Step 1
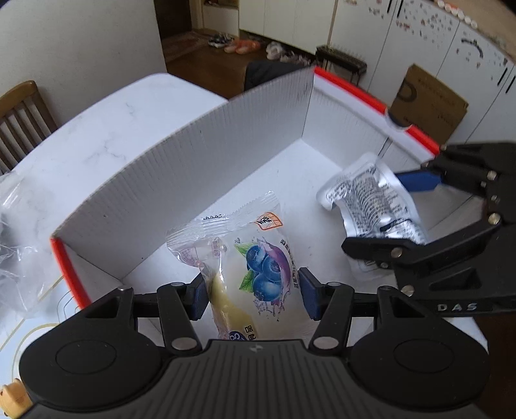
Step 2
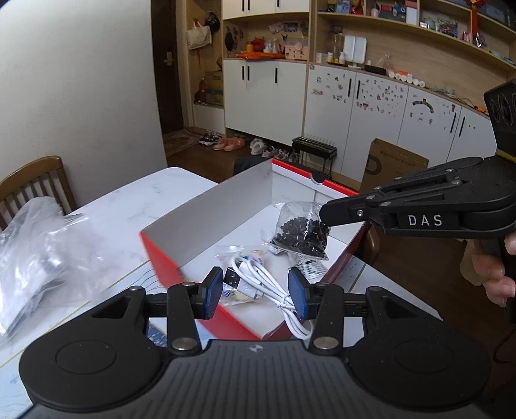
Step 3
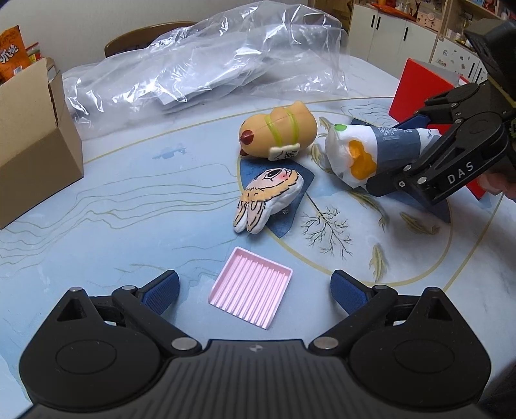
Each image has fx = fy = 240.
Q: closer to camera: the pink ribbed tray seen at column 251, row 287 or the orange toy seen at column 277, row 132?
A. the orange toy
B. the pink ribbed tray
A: B.
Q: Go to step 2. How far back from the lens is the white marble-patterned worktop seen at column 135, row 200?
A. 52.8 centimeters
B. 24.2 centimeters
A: A.
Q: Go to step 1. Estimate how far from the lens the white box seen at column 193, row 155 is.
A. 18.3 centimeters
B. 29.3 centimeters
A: A.
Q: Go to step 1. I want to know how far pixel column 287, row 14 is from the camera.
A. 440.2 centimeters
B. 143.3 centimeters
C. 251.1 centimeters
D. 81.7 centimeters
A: B.
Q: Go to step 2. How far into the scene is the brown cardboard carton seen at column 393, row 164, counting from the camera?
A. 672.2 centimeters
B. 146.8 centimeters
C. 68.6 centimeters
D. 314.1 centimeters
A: B.
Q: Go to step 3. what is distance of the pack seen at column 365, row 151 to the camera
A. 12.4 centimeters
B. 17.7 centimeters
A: B.
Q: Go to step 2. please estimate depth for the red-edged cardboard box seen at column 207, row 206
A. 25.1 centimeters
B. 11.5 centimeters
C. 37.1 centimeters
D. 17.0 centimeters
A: C.
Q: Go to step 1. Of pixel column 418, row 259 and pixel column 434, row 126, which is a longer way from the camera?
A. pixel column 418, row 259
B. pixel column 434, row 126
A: B.
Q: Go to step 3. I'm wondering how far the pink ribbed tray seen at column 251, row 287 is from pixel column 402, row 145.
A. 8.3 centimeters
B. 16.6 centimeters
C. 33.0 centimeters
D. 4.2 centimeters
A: B.
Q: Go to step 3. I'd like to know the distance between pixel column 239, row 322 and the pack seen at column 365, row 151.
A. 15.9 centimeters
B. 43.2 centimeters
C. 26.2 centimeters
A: A.
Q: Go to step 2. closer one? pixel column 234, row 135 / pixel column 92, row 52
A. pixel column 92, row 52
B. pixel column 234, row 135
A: A.
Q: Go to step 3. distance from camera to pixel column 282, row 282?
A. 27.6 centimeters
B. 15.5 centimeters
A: B.
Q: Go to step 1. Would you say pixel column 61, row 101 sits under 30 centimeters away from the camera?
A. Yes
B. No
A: B.
